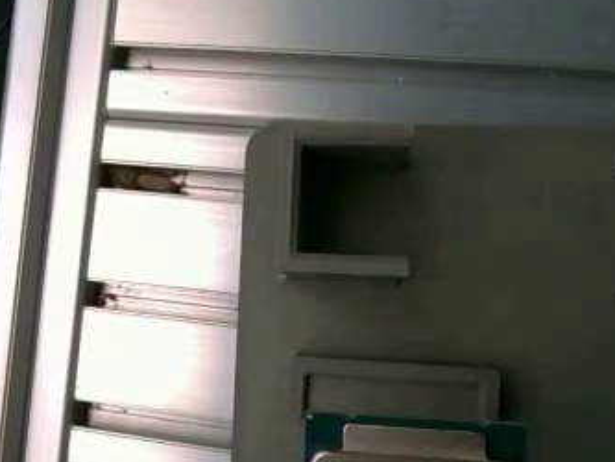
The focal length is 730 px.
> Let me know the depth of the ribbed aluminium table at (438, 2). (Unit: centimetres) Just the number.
23.6
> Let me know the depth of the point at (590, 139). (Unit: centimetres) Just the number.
22.2
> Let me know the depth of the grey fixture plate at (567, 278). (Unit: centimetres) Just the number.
21.8
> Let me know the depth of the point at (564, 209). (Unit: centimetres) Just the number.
22.0
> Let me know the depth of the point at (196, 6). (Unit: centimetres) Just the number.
24.1
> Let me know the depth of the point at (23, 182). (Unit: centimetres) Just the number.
23.3
